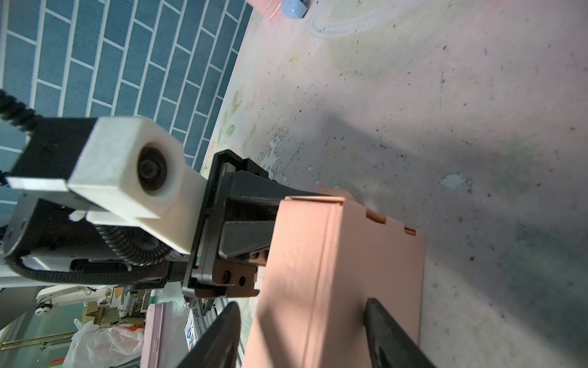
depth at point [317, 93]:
0.271 m
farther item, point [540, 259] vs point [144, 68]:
point [144, 68]
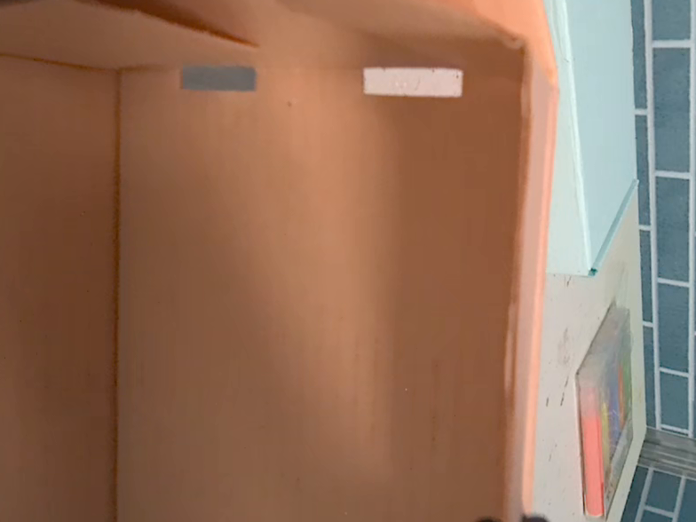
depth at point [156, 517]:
0.146 m
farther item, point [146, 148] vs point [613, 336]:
point [613, 336]
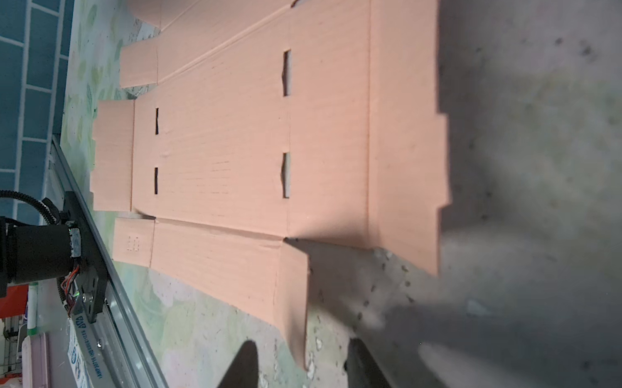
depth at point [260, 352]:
0.144 m
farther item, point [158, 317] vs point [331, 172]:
point [158, 317]
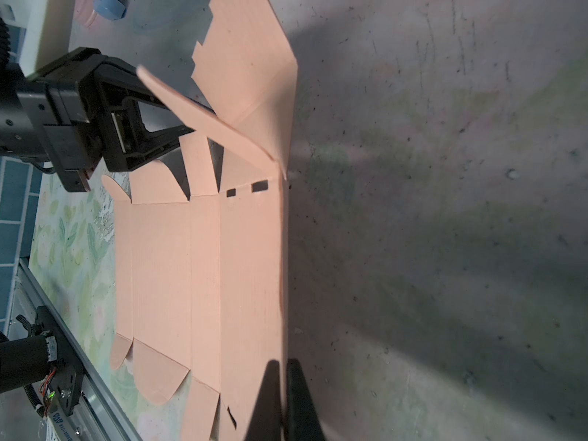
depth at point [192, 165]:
0.200 m
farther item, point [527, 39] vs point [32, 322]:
point [32, 322]
